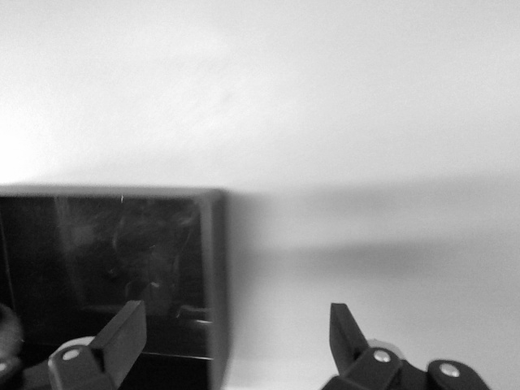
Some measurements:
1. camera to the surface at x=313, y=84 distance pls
Depth: 322 mm.
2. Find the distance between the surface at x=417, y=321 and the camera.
348 mm or so.
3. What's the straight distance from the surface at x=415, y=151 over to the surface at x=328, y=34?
Close to 148 mm.
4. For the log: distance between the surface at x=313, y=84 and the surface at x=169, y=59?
About 158 mm.
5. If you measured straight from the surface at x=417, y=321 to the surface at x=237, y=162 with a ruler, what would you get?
That's roughly 267 mm.
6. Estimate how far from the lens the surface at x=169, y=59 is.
It's 338 mm away.
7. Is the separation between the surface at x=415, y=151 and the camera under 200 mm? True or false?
false
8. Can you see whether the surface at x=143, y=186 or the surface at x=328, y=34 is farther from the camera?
The surface at x=143, y=186 is deeper.
